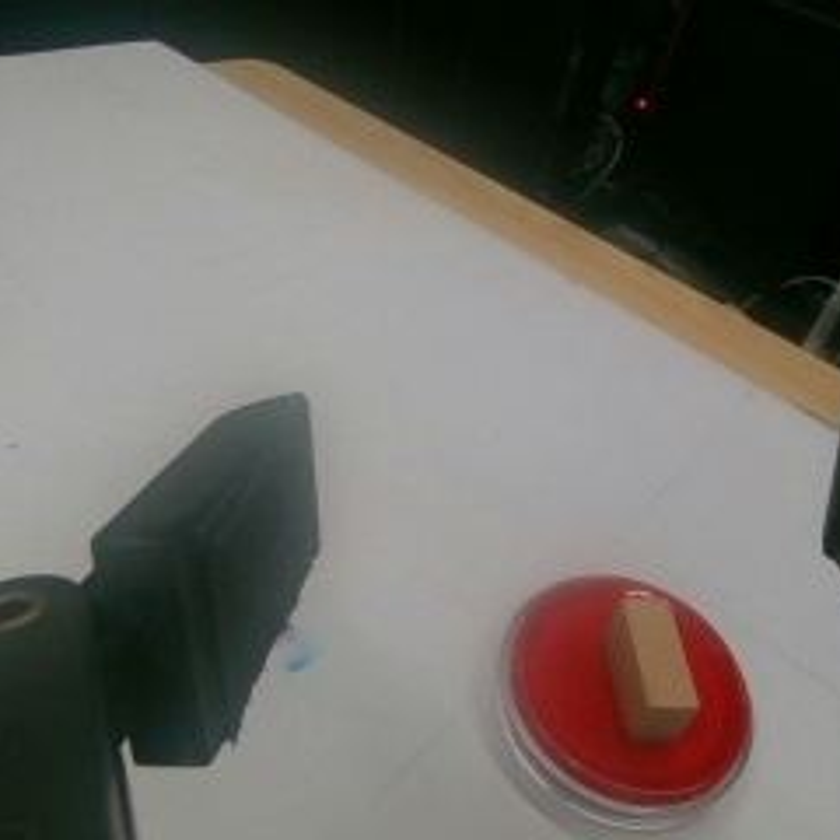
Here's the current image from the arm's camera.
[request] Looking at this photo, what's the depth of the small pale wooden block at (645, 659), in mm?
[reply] 211 millimeters
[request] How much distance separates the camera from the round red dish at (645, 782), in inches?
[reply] 8.2 inches
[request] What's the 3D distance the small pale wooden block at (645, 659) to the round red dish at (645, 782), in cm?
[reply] 3.3 centimeters
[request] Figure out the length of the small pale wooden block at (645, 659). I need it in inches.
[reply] 1.5 inches
